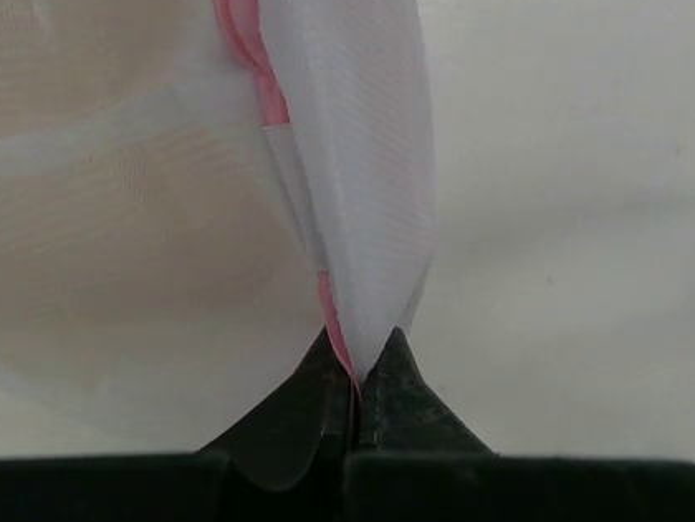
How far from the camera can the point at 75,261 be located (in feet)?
0.768

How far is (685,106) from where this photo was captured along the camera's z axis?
346 millimetres

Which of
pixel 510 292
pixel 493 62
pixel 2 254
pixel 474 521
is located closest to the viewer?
pixel 474 521

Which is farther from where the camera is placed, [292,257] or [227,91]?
[292,257]

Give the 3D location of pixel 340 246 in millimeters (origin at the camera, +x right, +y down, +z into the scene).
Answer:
(-1, -3, 144)

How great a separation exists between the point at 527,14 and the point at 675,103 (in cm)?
11.9

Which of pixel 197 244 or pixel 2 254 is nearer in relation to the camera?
pixel 2 254

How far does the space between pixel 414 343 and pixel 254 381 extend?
0.080 meters

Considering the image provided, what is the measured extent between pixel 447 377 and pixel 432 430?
0.255 metres

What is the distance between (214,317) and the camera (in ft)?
0.871

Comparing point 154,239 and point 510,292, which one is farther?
point 510,292

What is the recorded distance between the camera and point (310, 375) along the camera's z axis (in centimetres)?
10.8

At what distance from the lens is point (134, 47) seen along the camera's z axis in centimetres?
22.0

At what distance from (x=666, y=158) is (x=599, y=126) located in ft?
0.194

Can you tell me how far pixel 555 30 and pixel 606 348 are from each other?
195 millimetres

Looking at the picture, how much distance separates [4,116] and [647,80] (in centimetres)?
29.3

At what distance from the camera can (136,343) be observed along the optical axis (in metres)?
0.256

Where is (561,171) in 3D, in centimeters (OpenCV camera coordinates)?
(10.8, -4.5, 32.1)

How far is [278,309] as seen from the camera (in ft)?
0.906

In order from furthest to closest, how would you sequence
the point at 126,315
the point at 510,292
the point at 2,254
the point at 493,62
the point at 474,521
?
the point at 510,292 → the point at 493,62 → the point at 126,315 → the point at 2,254 → the point at 474,521

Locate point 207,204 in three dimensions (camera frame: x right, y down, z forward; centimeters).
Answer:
(-5.2, -2.1, 24.6)

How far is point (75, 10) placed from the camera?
0.686ft

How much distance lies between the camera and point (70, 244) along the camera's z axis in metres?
0.231
